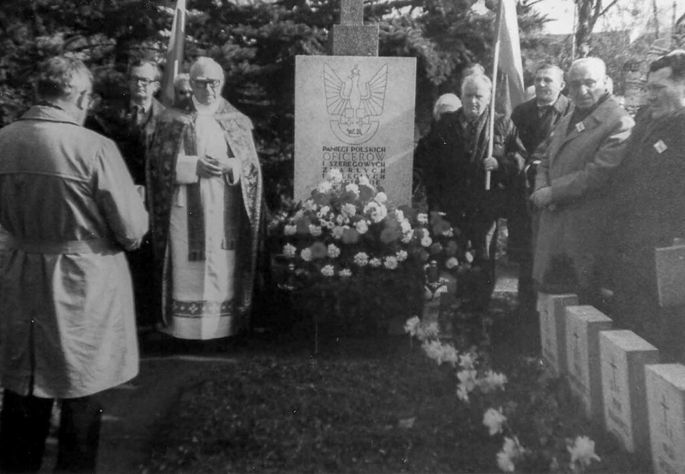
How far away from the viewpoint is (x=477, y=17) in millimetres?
6461

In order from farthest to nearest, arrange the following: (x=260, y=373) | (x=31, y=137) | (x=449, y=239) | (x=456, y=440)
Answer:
(x=449, y=239)
(x=260, y=373)
(x=456, y=440)
(x=31, y=137)

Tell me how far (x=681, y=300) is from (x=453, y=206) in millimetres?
2424

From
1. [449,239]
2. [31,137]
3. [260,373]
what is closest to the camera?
[31,137]

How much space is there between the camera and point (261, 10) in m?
6.19

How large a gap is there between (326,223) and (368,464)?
2.13 meters

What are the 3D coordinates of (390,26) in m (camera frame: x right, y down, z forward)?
(0.41, -1.82, 6.32)

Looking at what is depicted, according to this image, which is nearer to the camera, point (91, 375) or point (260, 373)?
point (91, 375)

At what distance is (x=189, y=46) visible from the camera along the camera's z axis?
19.3 feet

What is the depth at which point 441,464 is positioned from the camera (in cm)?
319

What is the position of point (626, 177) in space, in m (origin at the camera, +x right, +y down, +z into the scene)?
(1.62, -0.34, 4.17)

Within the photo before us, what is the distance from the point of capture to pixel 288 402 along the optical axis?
3922 millimetres

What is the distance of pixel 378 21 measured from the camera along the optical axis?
21.5ft

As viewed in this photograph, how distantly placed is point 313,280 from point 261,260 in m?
0.53

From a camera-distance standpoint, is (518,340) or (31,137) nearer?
(31,137)

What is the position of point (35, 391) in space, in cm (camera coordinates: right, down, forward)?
(-118, 59, 281)

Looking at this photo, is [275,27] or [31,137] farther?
[275,27]

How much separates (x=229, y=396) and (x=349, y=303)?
1250 mm

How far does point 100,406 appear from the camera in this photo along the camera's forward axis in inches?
117

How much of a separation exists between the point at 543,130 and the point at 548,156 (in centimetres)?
52

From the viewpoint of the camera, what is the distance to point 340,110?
551 cm

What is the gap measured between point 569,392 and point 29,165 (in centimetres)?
266

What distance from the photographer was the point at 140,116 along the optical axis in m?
5.11
